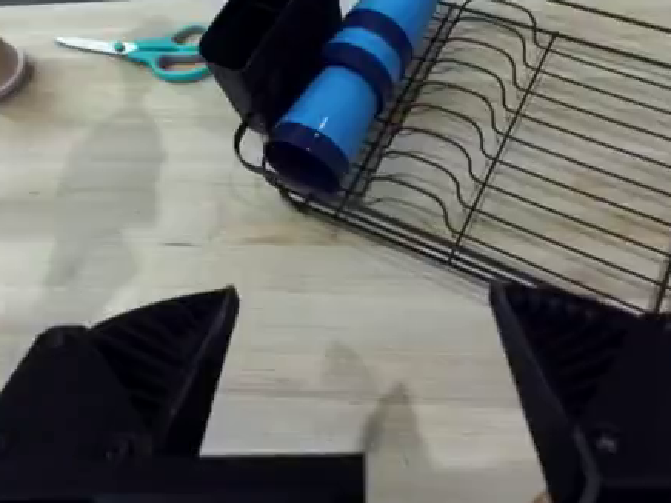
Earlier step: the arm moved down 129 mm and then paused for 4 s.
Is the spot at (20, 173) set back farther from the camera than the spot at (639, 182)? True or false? True.
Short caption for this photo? Gripper over a wooden table with a wire rack
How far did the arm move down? 129 mm
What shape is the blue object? Cylindrical
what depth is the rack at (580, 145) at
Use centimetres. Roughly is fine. 51
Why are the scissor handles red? The scissor handles aren't red; they are teal.
